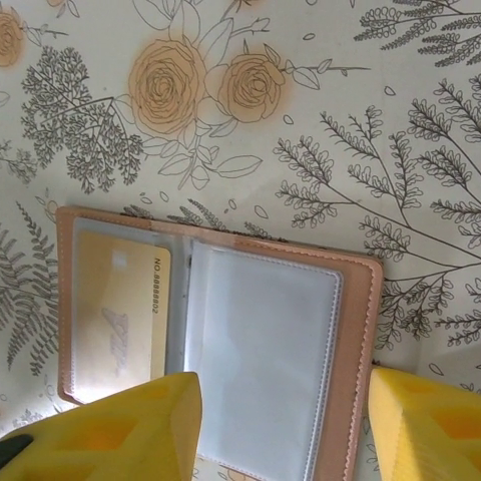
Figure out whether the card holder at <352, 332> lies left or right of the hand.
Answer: right
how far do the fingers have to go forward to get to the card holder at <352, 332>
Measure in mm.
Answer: The card holder at <352, 332> is 45 mm ahead.
